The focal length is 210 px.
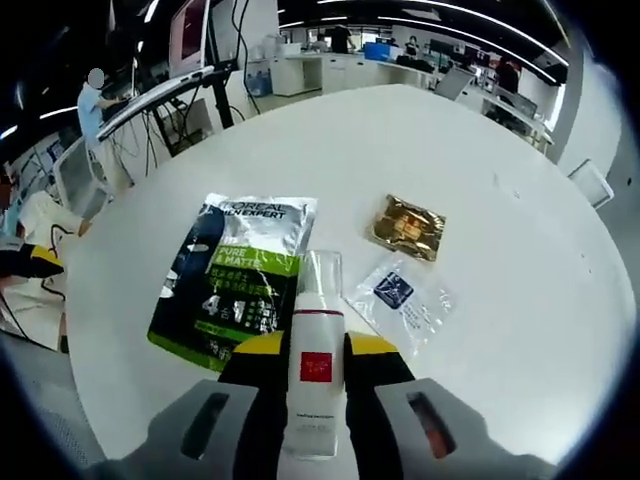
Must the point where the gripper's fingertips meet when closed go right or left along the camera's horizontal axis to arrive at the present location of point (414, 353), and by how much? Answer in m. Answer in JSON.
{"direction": "right", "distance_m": 0.052}

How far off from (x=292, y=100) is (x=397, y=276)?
341.5 centimetres

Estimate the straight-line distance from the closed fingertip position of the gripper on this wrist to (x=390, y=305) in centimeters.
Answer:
4.1

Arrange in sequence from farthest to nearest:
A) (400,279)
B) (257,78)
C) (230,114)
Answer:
(257,78), (230,114), (400,279)

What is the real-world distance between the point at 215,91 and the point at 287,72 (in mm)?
3042

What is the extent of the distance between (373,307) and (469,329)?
0.079 metres

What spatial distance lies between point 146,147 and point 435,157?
5.698 feet

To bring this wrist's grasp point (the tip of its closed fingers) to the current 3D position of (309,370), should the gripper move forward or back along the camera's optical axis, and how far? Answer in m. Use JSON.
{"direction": "back", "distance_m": 0.040}

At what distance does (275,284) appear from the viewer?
145 millimetres

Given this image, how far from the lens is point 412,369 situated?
106 mm

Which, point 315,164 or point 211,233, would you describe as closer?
point 211,233

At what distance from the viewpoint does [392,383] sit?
60mm

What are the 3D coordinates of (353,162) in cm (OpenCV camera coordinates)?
(4.4, -9.5, 24.3)

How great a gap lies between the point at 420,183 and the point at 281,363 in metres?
0.226

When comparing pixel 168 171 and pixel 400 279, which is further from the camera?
pixel 168 171

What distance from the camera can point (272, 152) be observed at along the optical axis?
26.7 cm

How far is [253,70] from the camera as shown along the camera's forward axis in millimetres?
2647

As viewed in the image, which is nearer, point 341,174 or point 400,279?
point 400,279

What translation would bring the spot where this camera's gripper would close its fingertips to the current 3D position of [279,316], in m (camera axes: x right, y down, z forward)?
(-0.036, -0.006, 0.003)

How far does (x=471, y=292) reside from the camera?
134 mm

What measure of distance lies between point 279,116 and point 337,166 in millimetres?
227

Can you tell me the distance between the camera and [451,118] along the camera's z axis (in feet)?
1.296

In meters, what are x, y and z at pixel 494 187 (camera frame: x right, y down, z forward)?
(0.255, -0.077, 0.217)

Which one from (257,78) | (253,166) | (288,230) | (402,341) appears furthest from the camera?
(257,78)

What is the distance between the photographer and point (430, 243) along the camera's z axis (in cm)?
16.3

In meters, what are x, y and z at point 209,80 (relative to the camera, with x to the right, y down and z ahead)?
(-0.233, -0.347, 0.314)

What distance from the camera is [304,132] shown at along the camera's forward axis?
30.4 cm
